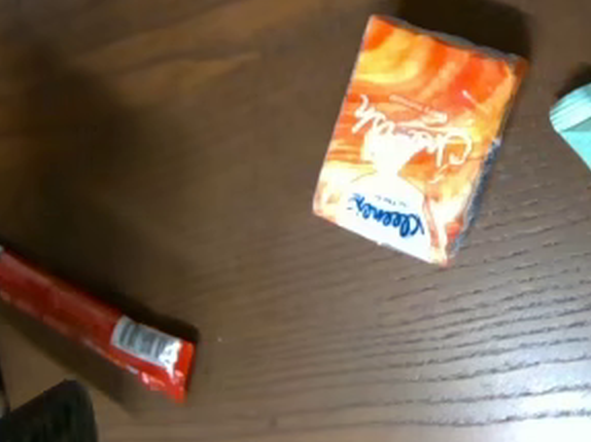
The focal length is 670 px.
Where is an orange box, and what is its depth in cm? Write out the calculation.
Location: (416, 138)
Endpoints: (381, 243), (449, 38)
Span in pixels = √((449 − 381)² + (243 − 38)²) = 216 px
Real span ≈ 7.3 cm
Distance = focal length × real span / span in pixels = 670 × 7.3 / 216 = 22.6 cm
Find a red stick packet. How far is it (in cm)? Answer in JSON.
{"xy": [136, 346], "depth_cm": 31.2}
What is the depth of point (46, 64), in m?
0.316
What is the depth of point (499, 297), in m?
0.249
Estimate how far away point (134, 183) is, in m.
0.307
